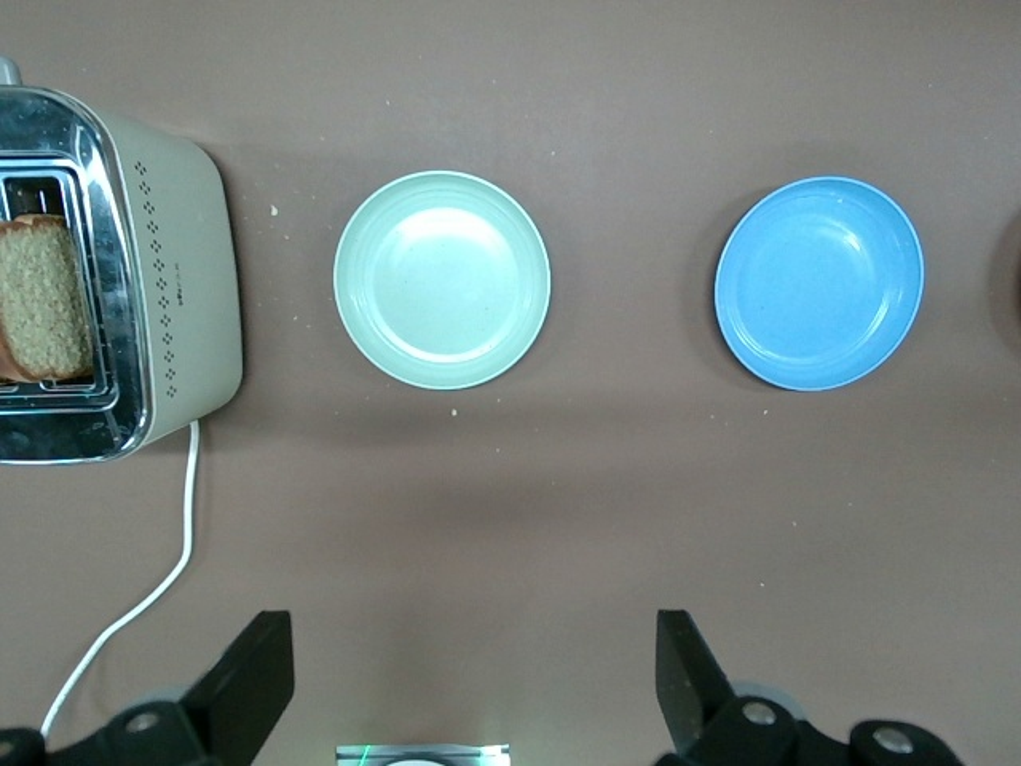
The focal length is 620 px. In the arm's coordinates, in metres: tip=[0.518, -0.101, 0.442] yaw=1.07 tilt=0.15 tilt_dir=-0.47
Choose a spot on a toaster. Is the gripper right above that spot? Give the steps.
Toaster: pixel (136, 192)
Where the gripper would land: (502, 348)
Error right in the picture ≈ -0.244 m
Error up in the picture ≈ 0.139 m
Picture right, in the arm's axes = (cos(yaw), sin(yaw)) = (cos(1.07), sin(1.07)) = (0.480, 0.877)
Picture up, in the arm's axes = (-sin(yaw), cos(yaw)) = (-0.877, 0.480)
Move = error right × picture right + error up × picture up = -0.244 × (0.480, 0.877) + 0.139 × (-0.877, 0.480) = (-0.239, -0.147) m
New position = tip + move = (0.518, -0.101) + (-0.239, -0.147) = (0.279, -0.248) m
Distance to move = √((-0.239)² + (-0.147)²) = 0.281 m
Lined up (within 0.02 m)? 0.281 ≥ 0.02, so no
